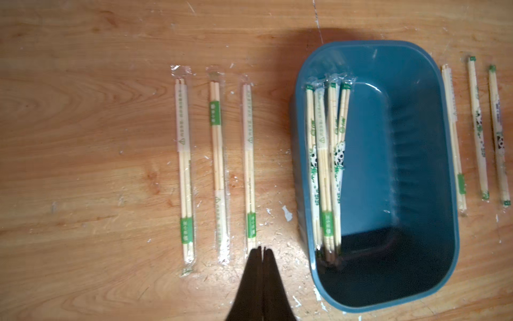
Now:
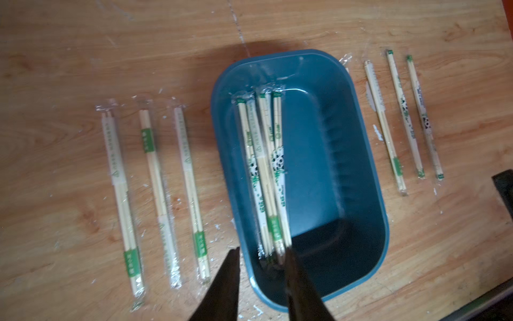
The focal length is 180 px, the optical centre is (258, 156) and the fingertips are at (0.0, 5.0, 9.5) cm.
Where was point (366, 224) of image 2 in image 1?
[426, 239]
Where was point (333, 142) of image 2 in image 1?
[398, 146]
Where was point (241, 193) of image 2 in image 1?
[302, 182]
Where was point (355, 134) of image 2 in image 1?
[433, 140]
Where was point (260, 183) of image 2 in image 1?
[317, 175]
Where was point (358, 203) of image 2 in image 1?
[419, 214]
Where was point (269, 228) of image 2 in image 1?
[321, 222]
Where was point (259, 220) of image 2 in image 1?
[312, 212]
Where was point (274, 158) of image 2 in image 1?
[336, 152]
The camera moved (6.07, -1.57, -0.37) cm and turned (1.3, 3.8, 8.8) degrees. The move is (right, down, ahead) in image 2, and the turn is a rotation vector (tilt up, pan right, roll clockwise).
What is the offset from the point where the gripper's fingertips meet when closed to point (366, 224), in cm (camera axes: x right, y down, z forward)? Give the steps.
Same point in image 1: (426, 239)
Lens distortion: small
Without the rotation = (426, 239) rotated by (-1.3, -3.8, -8.8) degrees = (416, 214)
Disparity in x = 416 − 366 = 50 px
Pixels from centre = 416 − 258 = 158 px
Depth = (focal length × move right − pixels from centre × move ahead) / disparity = (180 × 6.07 − 158 × (-0.37)) / 50 = (1092.6 − (-58.46)) / 50 = 1151.06 / 50 = 23.0 cm
Right of the camera ≈ 13.8 cm
Down from the camera ≈ 8.2 cm
Offset = (right, down, depth) − fingertips = (13.8, 8.2, 23.0) − (0.0, 5.0, 9.5) = (13.8, 3.2, 13.5) cm
Between the fingers? no
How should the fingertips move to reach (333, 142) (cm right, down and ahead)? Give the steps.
Same point in image 1: (398, 146)
Lens distortion: small
Without the rotation = (398, 146) rotated by (-1.3, -3.8, -8.8) degrees = (377, 131)
Disparity in x = 377 − 333 = 44 px
Pixels from centre = 377 − 258 = 119 px
Depth = (focal length × move right − pixels from centre × move ahead) / disparity = (180 × 6.07 − 119 × (-0.37)) / 44 = (1092.6 − (-44.03)) / 44 = 1136.63 / 44 = 25.8 cm
Right of the camera ≈ 10.7 cm
Down from the camera ≈ -1.7 cm
Offset = (right, down, depth) − fingertips = (10.7, -1.7, 25.8) − (0.0, 5.0, 9.5) = (10.7, -6.7, 16.3) cm
Between the fingers? no
